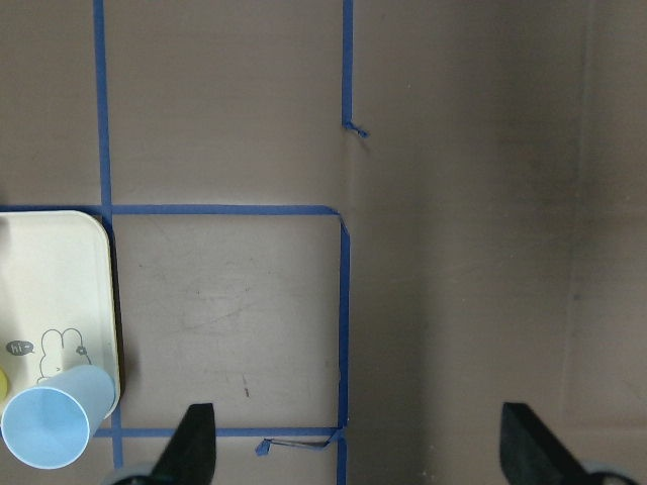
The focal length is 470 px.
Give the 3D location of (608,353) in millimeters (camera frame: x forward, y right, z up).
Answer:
(507, 306, -118)

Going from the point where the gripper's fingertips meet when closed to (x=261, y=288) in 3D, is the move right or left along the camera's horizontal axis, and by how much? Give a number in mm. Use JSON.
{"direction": "left", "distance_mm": 79}

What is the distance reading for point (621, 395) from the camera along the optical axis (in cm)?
51.4

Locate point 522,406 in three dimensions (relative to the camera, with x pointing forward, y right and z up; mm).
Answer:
(140, 59, -48)

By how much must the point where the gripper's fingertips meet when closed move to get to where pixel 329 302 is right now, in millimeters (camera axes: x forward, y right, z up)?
(329, -9, -3)

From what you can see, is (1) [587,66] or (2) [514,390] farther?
(2) [514,390]

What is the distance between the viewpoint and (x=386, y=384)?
0.502 metres

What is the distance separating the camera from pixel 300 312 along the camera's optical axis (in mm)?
489

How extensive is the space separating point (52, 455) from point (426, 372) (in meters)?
0.369

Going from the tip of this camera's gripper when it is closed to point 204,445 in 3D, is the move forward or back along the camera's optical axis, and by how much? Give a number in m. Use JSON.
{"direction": "back", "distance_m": 0.027}

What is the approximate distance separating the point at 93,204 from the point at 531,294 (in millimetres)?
460

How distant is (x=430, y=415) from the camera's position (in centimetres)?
50.8

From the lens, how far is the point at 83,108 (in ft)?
1.501

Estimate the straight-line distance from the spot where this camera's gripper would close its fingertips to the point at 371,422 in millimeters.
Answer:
374

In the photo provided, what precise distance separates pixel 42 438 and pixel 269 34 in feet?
1.441

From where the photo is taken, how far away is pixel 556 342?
0.503m

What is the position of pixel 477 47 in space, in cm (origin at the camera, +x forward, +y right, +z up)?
(46.4, 15.0, 19.5)

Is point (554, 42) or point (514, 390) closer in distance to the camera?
point (554, 42)

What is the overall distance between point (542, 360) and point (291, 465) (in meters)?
0.294

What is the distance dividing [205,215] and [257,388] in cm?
19.0

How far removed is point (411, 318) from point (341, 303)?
0.252ft

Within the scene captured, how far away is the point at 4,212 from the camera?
46.1 cm

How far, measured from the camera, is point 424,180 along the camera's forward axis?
18.79 inches

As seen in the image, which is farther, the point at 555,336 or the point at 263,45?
the point at 555,336

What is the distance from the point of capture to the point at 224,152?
1.533 feet
